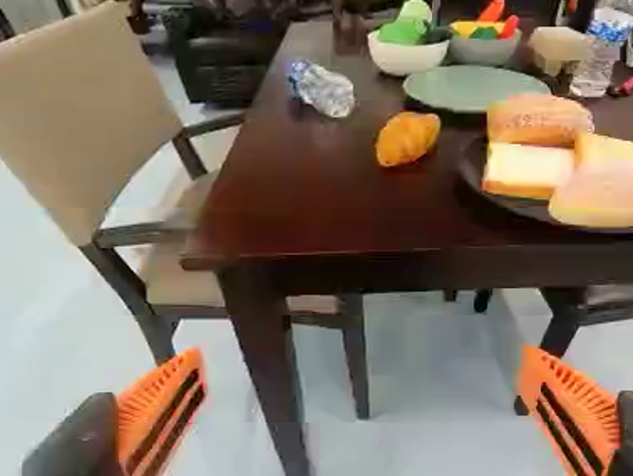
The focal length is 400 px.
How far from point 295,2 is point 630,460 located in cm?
316.9

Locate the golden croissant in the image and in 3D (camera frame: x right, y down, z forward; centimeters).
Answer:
(409, 138), at (11.7, -12.4, 50.3)

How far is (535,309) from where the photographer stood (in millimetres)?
1193

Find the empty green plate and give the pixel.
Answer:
(468, 91)

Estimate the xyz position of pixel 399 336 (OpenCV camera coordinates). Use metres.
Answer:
(0.249, 0.293, 1.155)

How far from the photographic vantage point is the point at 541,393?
0.146m

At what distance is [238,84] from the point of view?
2.772 meters

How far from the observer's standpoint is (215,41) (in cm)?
263.2

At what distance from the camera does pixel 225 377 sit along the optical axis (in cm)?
109.5

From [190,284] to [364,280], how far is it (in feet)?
1.699

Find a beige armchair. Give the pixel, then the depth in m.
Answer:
(71,111), 0.713 m

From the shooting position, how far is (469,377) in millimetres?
1016

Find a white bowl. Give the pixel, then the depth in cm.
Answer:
[409, 56], 77.8 cm

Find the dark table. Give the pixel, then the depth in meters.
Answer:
(315, 215), 0.429 meters

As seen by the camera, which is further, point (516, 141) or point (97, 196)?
point (97, 196)

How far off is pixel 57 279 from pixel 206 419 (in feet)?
2.883

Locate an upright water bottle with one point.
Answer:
[607,36]

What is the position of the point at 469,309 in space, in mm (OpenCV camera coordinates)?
(491, 226, 1217)

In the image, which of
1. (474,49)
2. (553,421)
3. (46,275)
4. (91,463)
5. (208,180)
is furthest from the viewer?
(46,275)

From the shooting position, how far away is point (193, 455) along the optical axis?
0.928 m

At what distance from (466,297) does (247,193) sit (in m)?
1.005

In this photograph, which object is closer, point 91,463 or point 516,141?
point 91,463

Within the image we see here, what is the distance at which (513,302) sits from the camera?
1.224m
